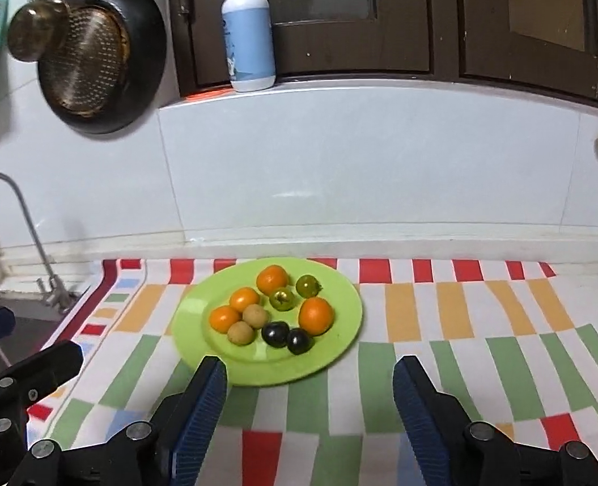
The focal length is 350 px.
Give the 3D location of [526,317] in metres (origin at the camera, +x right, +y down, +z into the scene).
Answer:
(0.280, 0.088, 0.357)

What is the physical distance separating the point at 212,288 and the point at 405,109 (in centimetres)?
33.5

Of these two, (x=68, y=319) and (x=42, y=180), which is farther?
(x=42, y=180)

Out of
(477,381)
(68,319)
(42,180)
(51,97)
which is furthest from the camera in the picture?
(42,180)

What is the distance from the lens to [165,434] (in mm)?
72

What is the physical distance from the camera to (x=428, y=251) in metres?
0.47

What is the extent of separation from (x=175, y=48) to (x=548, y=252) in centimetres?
64.0

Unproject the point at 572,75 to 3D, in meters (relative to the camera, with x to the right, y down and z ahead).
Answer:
(0.426, -0.278, 0.377)

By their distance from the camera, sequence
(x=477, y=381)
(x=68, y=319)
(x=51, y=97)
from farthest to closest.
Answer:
(x=68, y=319)
(x=51, y=97)
(x=477, y=381)

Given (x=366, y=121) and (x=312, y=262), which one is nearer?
(x=366, y=121)

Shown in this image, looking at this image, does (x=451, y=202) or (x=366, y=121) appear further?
(x=451, y=202)

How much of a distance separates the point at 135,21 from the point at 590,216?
0.71m

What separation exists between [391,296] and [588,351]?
0.27 meters

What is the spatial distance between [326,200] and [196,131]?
0.647ft

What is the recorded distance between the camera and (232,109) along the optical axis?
1.359 ft

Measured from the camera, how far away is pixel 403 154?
0.42 meters

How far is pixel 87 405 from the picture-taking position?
29.7 cm

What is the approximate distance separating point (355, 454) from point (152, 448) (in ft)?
0.75

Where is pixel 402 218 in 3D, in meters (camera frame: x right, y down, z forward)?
(0.142, -0.035, 0.466)

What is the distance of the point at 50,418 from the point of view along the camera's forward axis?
0.28 metres

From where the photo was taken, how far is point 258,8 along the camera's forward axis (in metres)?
0.36

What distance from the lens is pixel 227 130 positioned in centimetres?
42.9

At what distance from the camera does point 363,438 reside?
257 millimetres
